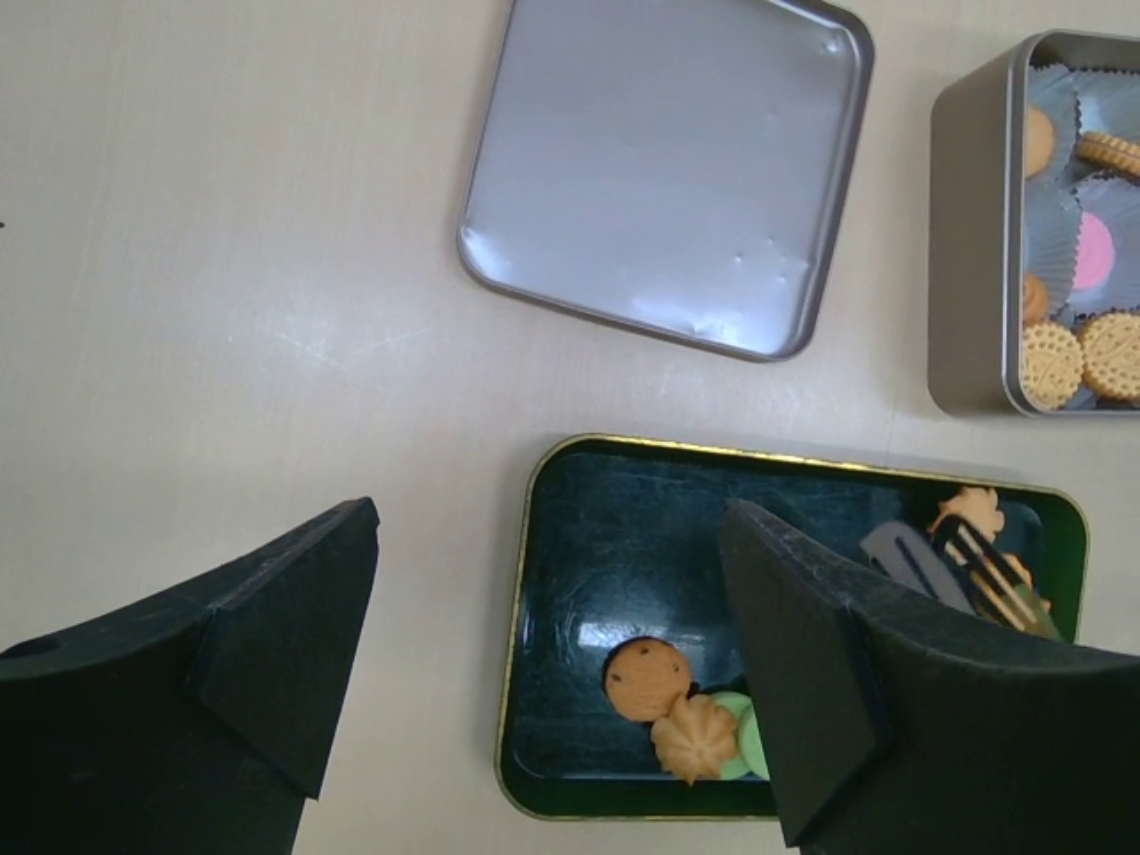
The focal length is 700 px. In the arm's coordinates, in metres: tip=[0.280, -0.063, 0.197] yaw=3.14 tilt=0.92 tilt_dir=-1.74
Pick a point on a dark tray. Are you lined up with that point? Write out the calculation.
Dark tray: pixel (618, 556)
Where the gripper would land, going straight down: (482, 479)
Offset right in the picture ~ 0.066 m
Offset up in the picture ~ -0.039 m
Picture right, in the arm's axes = (cos(yaw), sin(yaw)) = (cos(3.14), sin(3.14)) = (-1.000, 0.002)
Picture up, in the arm's axes = (-sin(yaw), cos(yaw)) = (-0.002, -1.000)
Move = offset right * picture right + offset up * picture up = 0.066 * (-1.000, 0.002) + (-0.039) * (-0.002, -1.000) = (-0.066, 0.039) m
New position = tip + move = (0.280, -0.063) + (-0.066, 0.039) = (0.214, -0.024) m
Distance to move = sqrt((-0.066)**2 + 0.039**2) = 0.077 m
Lined up (within 0.02 m)? 0.077 >= 0.02, so no
